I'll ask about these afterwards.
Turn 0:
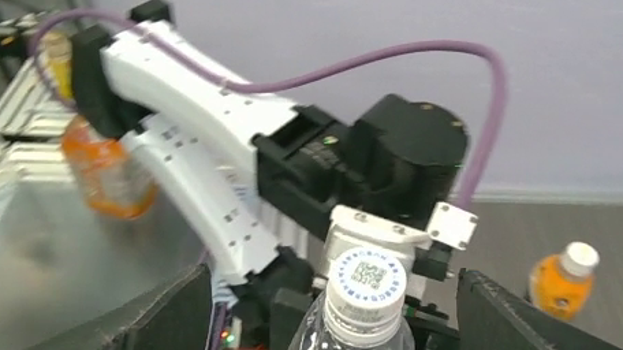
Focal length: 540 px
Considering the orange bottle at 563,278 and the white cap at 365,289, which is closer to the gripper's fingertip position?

the white cap

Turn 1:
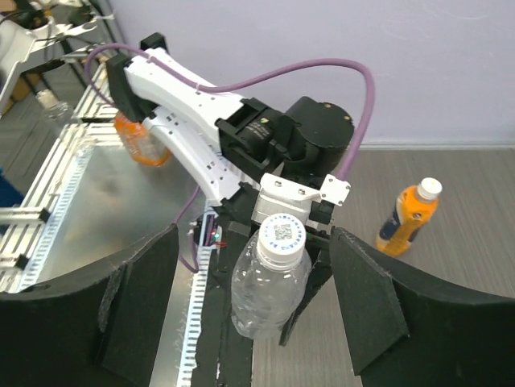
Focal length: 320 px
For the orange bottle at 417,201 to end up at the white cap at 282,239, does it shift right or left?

left

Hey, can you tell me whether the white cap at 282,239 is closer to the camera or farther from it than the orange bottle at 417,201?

closer

